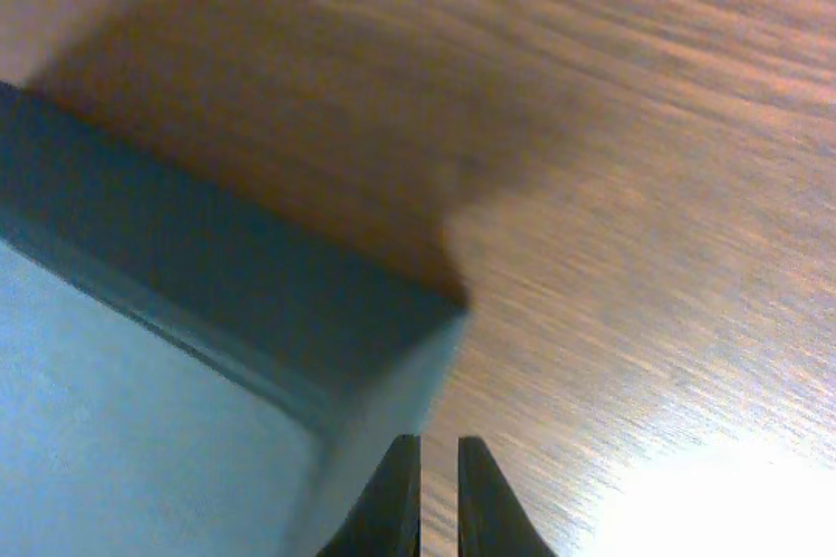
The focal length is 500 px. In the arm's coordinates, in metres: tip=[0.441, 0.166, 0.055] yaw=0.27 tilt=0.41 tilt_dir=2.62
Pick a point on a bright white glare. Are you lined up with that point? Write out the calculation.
Bright white glare: pixel (729, 500)
Spot straight below the gripper: (499, 363)
Gap right in the picture ≈ 0.065 m
Gap up in the picture ≈ -0.034 m
Picture right, in the arm's axes = (cos(yaw), sin(yaw)) = (cos(0.27), sin(0.27)) = (0.964, 0.267)
Picture up, in the arm's axes = (-sin(yaw), cos(yaw)) = (-0.267, 0.964)
Move = gap right · picture right + gap up · picture up = 0.065 · (0.964, 0.267) + (-0.034) · (-0.267, 0.964) = (0.072, -0.015) m
Goal = tip + move = (0.441, 0.166) + (0.072, -0.015) = (0.513, 0.151) m
Distance to move = √(0.072² + (-0.015)²) = 0.074 m
Lined up (within 0.02 m)? 0.074 ≥ 0.02, so no
